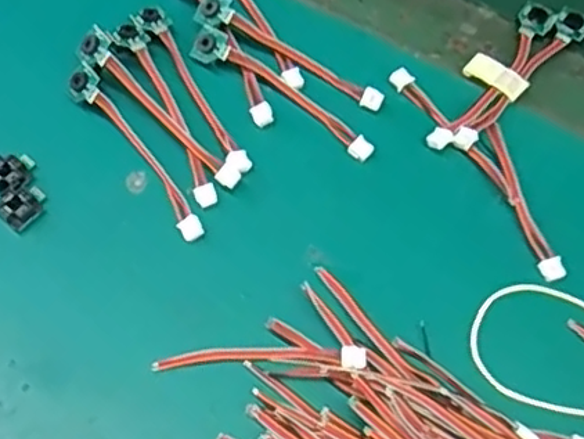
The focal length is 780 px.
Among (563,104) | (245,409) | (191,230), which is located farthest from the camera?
(563,104)

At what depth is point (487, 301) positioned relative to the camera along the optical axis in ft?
0.968

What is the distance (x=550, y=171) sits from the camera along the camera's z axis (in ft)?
1.051

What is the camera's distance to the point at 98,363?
278 mm

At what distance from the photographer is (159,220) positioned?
0.302m

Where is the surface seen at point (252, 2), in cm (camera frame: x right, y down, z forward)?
(-1.8, -9.7, 35.0)

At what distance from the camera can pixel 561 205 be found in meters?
0.313

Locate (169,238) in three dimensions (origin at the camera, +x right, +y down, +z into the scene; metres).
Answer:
(-0.047, 0.007, 0.298)

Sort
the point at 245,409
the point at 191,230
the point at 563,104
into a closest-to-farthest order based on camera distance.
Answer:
1. the point at 245,409
2. the point at 191,230
3. the point at 563,104

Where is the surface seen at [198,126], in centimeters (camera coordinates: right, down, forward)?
(-3.8, -3.8, 31.9)

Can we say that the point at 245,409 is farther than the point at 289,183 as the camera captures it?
No

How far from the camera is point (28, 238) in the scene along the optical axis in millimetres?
299

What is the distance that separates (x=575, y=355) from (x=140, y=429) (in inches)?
6.25

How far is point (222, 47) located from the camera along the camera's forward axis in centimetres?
33.3

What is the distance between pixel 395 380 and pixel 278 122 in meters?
0.119

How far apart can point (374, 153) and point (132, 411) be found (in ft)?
0.458

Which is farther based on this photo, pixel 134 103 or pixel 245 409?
pixel 134 103

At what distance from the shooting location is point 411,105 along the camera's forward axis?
333 millimetres

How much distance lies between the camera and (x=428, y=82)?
340 mm

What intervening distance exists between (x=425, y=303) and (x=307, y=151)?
0.256 feet

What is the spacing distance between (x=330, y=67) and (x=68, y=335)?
0.514 ft

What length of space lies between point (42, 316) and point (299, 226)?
10.3 centimetres

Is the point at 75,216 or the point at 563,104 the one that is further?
the point at 563,104
